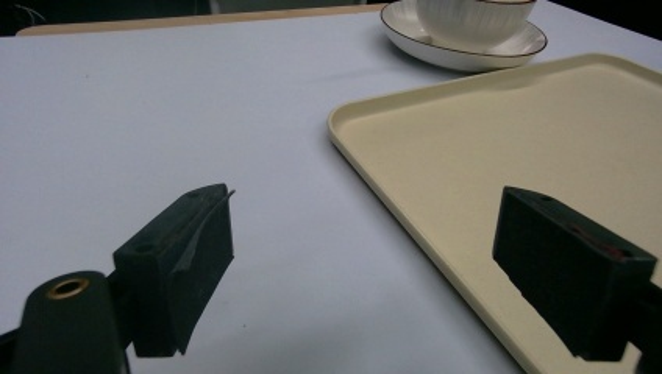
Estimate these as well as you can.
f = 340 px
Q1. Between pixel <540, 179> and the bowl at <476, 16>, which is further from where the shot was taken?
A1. The bowl at <476, 16>.

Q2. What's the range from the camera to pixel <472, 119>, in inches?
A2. 11.2 in.

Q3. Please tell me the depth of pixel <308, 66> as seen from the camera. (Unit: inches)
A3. 13.4 in.

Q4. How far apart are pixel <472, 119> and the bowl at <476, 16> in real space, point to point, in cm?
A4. 10.4 cm.

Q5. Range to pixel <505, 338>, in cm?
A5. 14.5 cm.

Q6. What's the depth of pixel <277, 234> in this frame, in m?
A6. 0.187 m.

